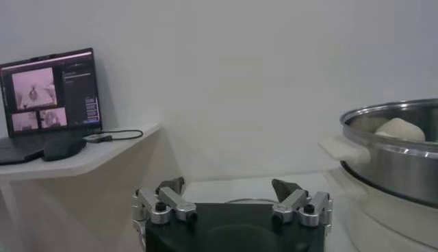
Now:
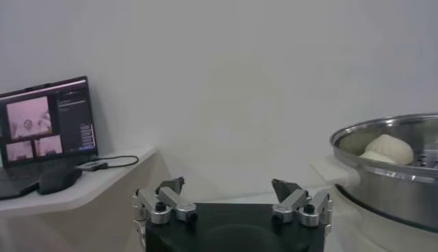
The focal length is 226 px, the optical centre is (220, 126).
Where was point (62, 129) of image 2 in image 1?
[67, 101]
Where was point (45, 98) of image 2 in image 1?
[50, 69]
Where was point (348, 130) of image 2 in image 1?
[359, 112]
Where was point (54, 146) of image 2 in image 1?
[59, 118]
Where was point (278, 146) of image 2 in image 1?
[284, 128]
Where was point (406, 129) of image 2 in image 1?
[421, 114]
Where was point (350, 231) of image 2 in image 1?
[353, 211]
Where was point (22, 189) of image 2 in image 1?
[27, 155]
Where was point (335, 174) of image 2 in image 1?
[343, 151]
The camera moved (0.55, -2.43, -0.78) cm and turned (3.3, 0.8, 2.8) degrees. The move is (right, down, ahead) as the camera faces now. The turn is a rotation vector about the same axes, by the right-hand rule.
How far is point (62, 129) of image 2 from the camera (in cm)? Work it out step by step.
Match in image 1: (67, 101)
Lens distortion: small
Without the rotation = (67, 101) rotated by (-3.3, -0.8, -2.8) degrees = (62, 122)
Shift in y = 122 - 129 = -7 px, too small to triangulate
Depth ≈ 71.4 cm
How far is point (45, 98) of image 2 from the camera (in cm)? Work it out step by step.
Match in image 1: (50, 69)
Lens distortion: small
Without the rotation = (50, 69) rotated by (-3.3, -0.8, -2.8) degrees = (45, 91)
Shift in y = 91 - 98 = -7 px, too small to triangulate
Depth ≈ 71.9 cm
